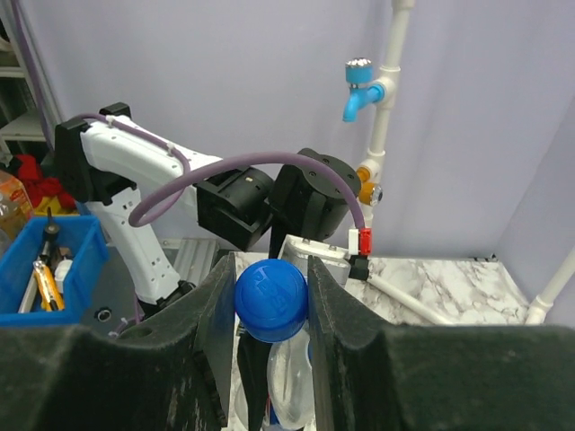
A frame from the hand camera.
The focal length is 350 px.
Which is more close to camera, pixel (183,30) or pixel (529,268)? pixel (183,30)
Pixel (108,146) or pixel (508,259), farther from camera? pixel (508,259)
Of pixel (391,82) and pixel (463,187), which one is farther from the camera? pixel (463,187)
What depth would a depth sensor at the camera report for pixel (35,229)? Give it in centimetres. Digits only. 77.1
